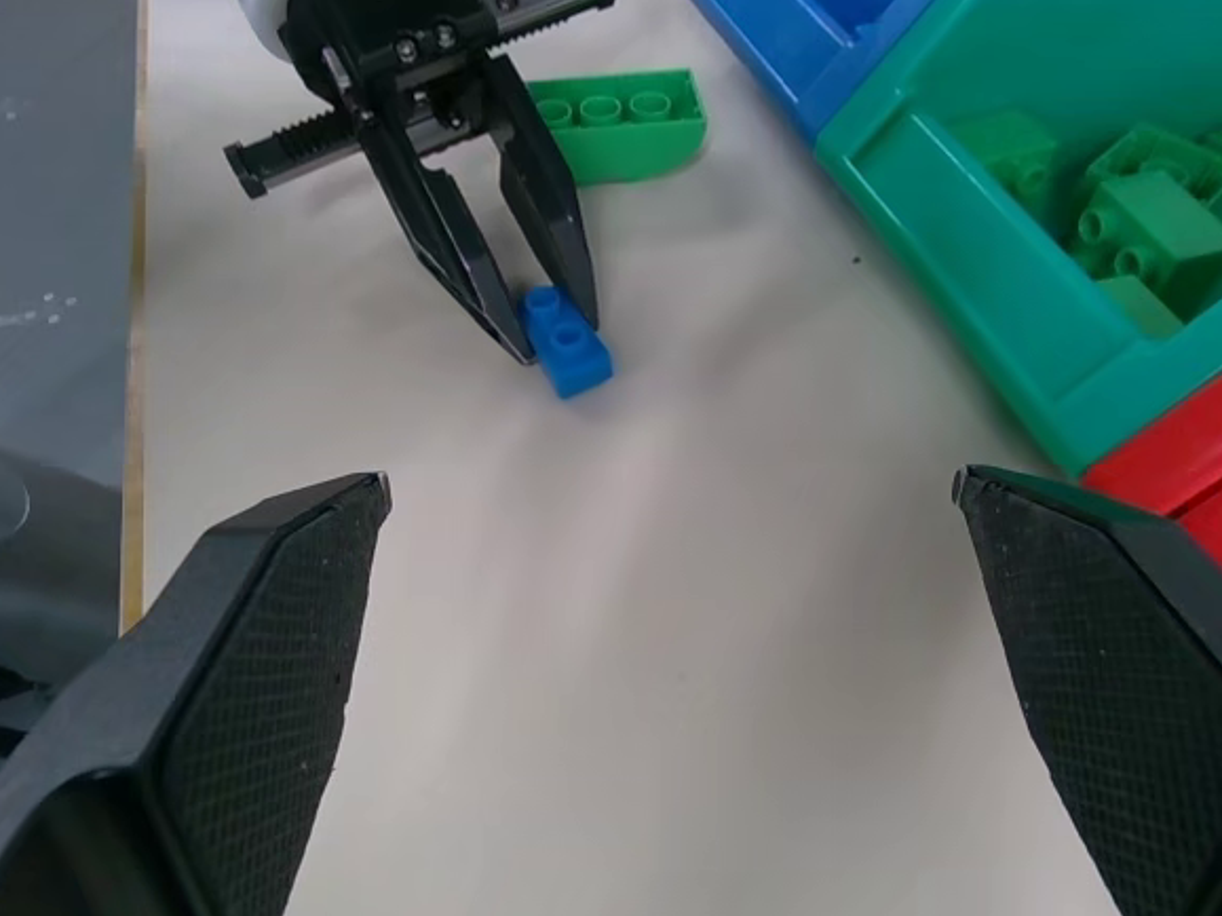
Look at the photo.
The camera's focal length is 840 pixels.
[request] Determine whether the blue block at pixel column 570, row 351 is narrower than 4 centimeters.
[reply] Yes
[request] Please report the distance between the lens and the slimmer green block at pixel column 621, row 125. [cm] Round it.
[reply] Depth: 26 centimeters.
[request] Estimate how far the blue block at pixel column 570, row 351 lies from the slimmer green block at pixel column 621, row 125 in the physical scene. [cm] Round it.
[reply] About 8 centimeters apart.
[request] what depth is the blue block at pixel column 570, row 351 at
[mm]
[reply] The blue block at pixel column 570, row 351 sits about 217 millimeters away.
